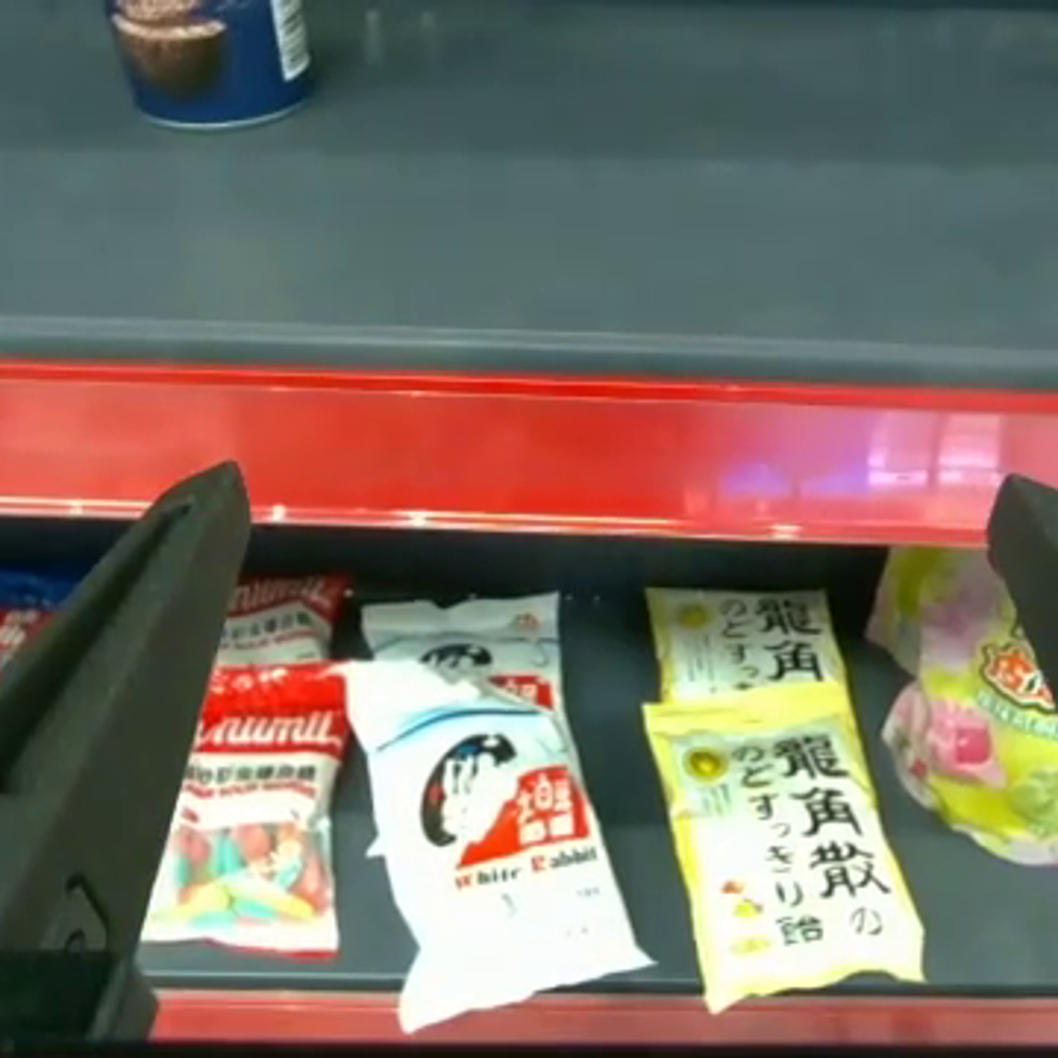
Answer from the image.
(1) Work out how far the white candy bag near (492, 847) is from the camera's viewpoint.
A) 287mm
B) 474mm
Solution: B
(2) Can you estimate how wide the yellow lozenge bag near (806, 921) actually is?
A) 22mm
B) 10mm
C) 48mm
D) 104mm
Solution: D
(3) Does the white candy bag near (492, 847) fit in 300mm of space side to side?
A) Yes
B) No
Solution: A
